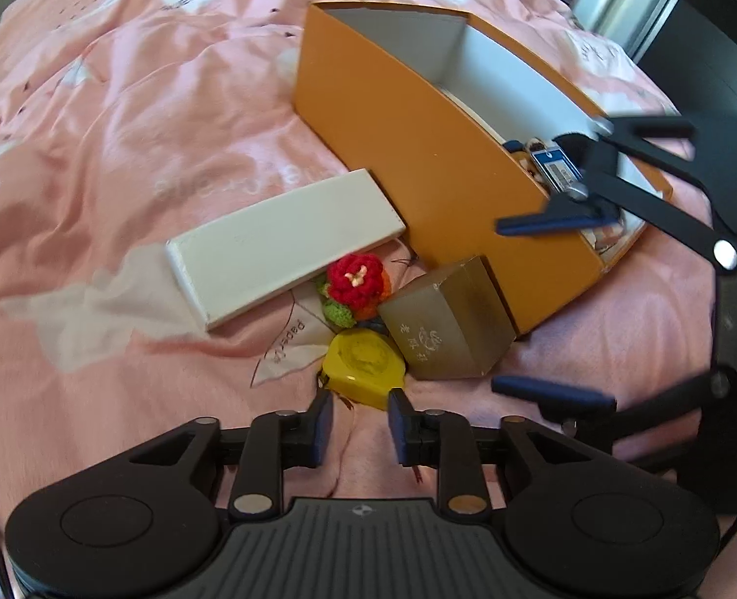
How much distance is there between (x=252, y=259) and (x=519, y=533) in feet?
0.639

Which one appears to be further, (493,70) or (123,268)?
(493,70)

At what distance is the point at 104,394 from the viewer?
125mm

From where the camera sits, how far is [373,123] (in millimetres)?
238

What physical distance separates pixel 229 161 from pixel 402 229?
0.475 ft

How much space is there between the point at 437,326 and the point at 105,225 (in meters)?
0.228

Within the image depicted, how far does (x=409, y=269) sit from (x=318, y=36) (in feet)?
0.666

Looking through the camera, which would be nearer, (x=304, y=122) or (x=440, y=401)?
(x=440, y=401)

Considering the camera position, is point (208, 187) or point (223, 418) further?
point (208, 187)

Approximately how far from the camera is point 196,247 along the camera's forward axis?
19.5 centimetres

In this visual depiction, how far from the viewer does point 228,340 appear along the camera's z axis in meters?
0.200

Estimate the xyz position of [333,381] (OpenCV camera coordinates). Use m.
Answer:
(-0.021, 0.049, 0.215)

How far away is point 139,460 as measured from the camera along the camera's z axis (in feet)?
0.222

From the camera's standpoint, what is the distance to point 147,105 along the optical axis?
241 millimetres

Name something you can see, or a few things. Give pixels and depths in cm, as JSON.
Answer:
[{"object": "pink sheet", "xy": [115, 130], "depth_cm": 22.0}, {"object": "open orange box", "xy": [409, 146], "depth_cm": 22.2}, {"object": "gold carton", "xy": [451, 321], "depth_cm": 18.9}, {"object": "yellow tape measure", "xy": [362, 363], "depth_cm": 22.4}, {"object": "red crocheted flower", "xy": [357, 280], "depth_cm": 21.4}, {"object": "flat white box", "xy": [281, 248], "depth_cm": 21.7}]

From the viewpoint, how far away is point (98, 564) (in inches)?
1.31

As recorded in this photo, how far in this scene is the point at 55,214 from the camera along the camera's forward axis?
0.596ft

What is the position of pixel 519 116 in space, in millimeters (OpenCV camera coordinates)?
(170, -207, 349)
